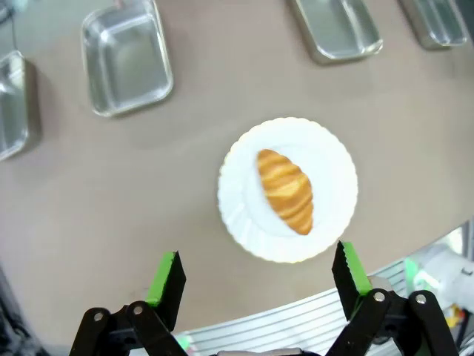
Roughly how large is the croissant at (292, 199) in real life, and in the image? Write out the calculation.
Real size: about 14.2 cm
Edges: (267, 149), (309, 232)
Apparent size = sqrt((309 - 267)^2 + (232 - 149)^2) = 93 px
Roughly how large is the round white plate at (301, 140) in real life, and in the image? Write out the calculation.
Real size: about 22.7 cm
Edges: (287, 118), (287, 262)
Apparent size = 262 - 118 = 144 px
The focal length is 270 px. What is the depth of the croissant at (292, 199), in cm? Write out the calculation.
Distance from the camera = focal length * real size / apparent size = 270 * 14.2 / 93 = 41.2 cm
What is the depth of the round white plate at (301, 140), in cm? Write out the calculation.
Distance from the camera = focal length * real size / apparent size = 270 * 22.7 / 144 = 42.6 cm
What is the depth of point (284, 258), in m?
0.414
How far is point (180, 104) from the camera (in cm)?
40.3
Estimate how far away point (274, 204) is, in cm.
38.9
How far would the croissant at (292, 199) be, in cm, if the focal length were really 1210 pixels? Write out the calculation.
Distance from the camera = focal length * real size / apparent size = 1210 * 14.2 / 93 = 184.8 cm
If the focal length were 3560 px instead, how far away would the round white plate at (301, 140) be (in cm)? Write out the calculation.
Distance from the camera = focal length * real size / apparent size = 3560 * 22.7 / 144 = 561.2 cm
